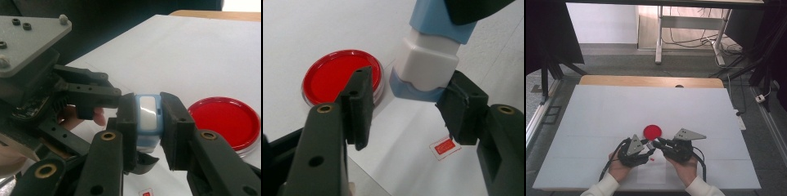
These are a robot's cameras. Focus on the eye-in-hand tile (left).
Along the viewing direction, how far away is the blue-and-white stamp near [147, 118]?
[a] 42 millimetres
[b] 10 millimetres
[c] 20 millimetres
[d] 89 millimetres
[d] 89 millimetres
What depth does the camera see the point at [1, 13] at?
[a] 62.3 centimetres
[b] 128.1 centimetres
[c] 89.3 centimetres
[c] 89.3 centimetres
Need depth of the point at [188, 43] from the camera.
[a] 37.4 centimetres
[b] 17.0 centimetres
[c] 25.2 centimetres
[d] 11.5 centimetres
[a] 37.4 centimetres
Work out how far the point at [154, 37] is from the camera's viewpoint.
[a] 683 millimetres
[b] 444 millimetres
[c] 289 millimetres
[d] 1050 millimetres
[b] 444 millimetres
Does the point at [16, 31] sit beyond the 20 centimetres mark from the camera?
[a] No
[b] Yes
[a] No
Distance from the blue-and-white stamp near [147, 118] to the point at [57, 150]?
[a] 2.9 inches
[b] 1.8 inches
[a] 2.9 inches
